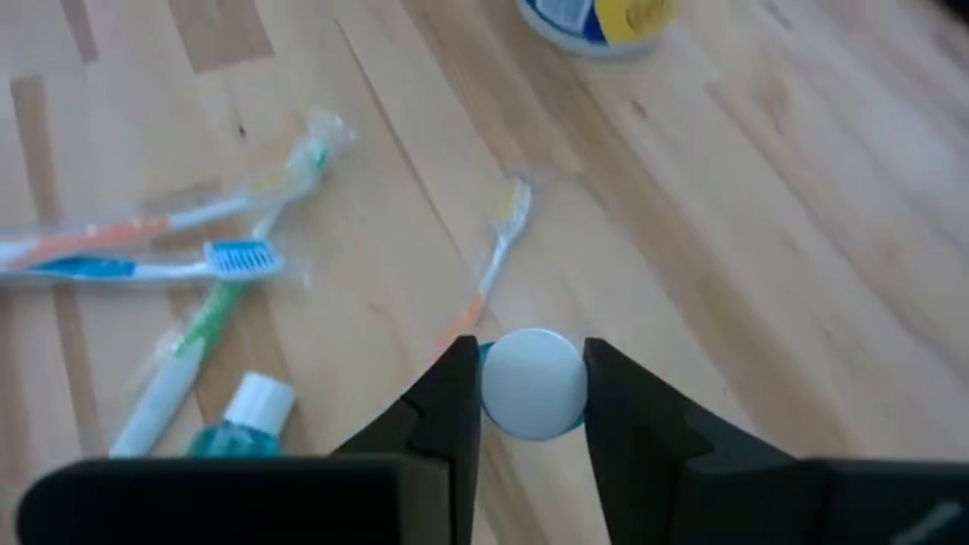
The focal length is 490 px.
Where along the depth axis is the small round pale cap seen at x=533, y=385, counting from the camera? Roughly is fine. Don't use digits. -> Nine centimetres.
